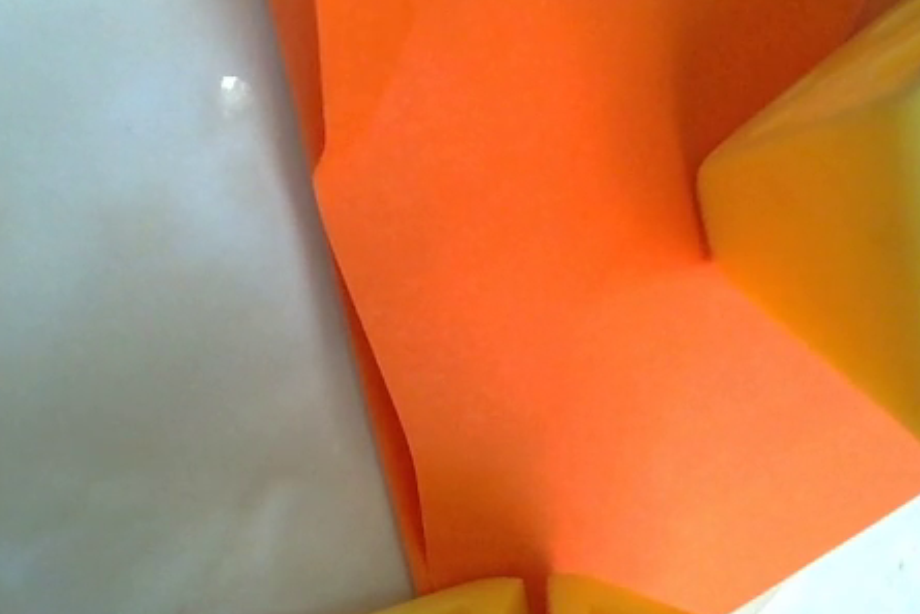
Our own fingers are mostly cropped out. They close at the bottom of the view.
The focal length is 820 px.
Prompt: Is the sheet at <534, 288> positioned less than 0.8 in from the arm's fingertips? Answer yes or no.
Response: No

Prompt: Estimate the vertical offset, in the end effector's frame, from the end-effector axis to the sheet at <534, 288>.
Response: Up by 1.4 in

